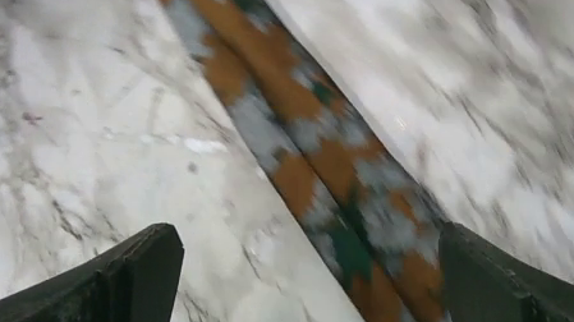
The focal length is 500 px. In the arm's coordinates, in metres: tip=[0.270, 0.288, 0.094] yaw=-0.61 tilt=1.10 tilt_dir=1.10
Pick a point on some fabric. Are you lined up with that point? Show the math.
Fabric: pixel (363, 212)
Going straight down, the gripper lands at: (358, 250)
Error right in the image ≈ 0.004 m
Error up in the image ≈ 0.016 m
Image right, in the arm's axes = (cos(yaw), sin(yaw)) = (cos(-0.61), sin(-0.61)) = (0.820, -0.573)
Image up, in the arm's axes = (-sin(yaw), cos(yaw)) = (0.573, 0.820)
Move = error right × image right + error up × image up = 0.004 × (0.820, -0.573) + 0.016 × (0.573, 0.820) = (0.012, 0.011) m
Goal = tip + move = (0.270, 0.288) + (0.012, 0.011) = (0.282, 0.299) m
Distance to move = √(0.012² + 0.011²) = 0.016 m
Lined up (within 0.02 m)? 0.016 < 0.02, so yes
